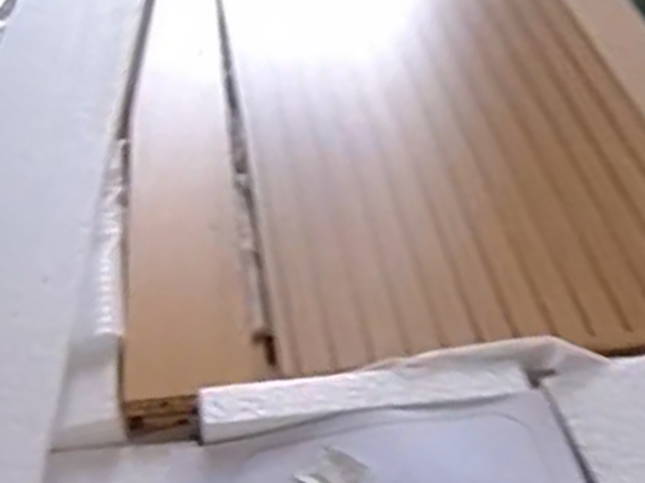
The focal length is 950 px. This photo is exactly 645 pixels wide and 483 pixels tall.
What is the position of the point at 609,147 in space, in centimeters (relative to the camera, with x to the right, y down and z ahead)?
(21.0, -6.9, 71.8)

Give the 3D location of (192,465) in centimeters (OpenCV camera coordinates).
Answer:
(-7.5, 12.8, 53.7)

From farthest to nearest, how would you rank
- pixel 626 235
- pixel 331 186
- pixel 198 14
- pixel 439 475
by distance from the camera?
pixel 198 14, pixel 331 186, pixel 626 235, pixel 439 475

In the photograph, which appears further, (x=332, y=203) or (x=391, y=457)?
(x=332, y=203)

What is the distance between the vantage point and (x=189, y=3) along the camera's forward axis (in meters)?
0.906

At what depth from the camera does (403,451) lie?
20.61 inches

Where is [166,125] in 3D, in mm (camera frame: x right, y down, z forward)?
(-127, -93, 763)

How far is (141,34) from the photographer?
0.860m

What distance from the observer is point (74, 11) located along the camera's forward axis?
0.887 meters

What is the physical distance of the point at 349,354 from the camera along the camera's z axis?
590 millimetres

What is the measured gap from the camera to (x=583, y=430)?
541 mm

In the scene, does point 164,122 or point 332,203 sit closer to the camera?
point 332,203

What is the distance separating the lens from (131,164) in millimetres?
723

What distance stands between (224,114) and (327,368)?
0.283 m

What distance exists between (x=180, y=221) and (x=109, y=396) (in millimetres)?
166

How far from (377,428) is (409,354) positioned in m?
0.059

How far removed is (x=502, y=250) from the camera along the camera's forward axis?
25.24 inches

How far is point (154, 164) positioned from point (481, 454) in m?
0.344

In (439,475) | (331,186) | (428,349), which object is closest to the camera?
(439,475)

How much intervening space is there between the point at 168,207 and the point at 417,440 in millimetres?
269

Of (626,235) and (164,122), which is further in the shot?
(164,122)

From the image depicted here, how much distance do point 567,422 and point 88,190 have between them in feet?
1.211

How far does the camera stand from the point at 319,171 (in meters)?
0.722
